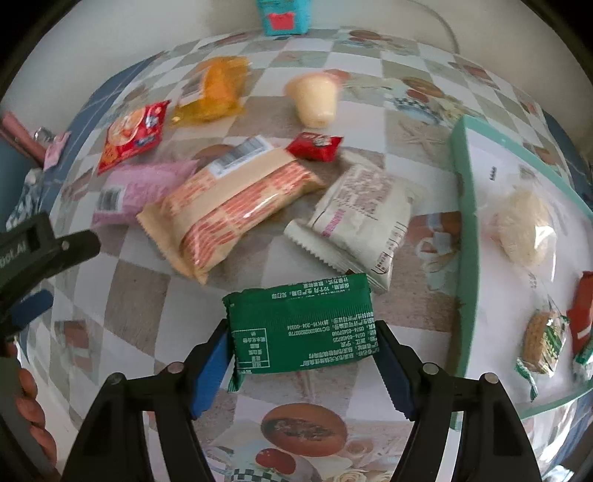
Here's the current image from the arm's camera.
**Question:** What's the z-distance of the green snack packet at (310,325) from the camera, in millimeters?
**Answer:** 99 millimeters.

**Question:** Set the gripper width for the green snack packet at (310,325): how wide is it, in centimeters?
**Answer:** 3.9 centimeters.

